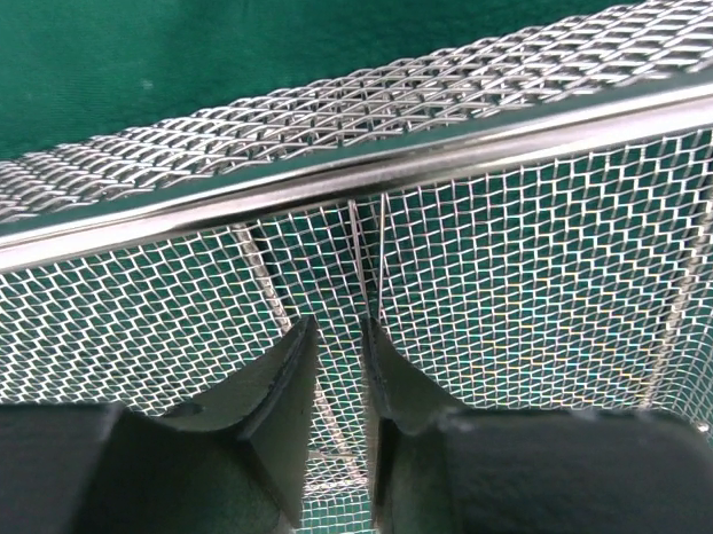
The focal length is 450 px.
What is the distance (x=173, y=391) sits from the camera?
0.658 feet

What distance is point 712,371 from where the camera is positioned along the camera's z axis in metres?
0.183

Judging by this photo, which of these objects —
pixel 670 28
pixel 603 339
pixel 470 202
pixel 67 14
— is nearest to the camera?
pixel 670 28

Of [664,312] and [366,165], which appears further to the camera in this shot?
[664,312]

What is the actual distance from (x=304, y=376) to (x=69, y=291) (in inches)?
4.30

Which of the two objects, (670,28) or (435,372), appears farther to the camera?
(435,372)

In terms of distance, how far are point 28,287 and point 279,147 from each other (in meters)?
0.136

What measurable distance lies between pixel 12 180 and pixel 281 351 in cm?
7.2

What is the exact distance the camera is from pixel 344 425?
0.729 ft

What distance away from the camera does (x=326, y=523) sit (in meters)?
0.267

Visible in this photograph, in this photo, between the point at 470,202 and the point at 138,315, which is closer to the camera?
the point at 470,202

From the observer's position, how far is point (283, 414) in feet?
0.268

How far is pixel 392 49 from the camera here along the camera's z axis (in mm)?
114

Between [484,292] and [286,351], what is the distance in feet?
0.295

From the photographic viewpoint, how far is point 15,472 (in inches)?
1.18

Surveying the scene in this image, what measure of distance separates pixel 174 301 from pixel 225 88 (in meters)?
0.084

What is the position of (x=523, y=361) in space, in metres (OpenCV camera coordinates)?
(0.074, 0.042, 0.198)

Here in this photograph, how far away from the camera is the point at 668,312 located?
178mm

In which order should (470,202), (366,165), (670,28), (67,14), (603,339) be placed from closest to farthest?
(366,165) < (670,28) < (67,14) < (470,202) < (603,339)

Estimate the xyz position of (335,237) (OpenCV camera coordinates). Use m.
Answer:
(-0.007, -0.010, 0.151)

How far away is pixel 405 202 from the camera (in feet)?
0.471

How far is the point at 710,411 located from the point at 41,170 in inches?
9.98

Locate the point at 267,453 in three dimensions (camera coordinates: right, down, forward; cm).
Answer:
(-1.4, 2.8, 6.8)
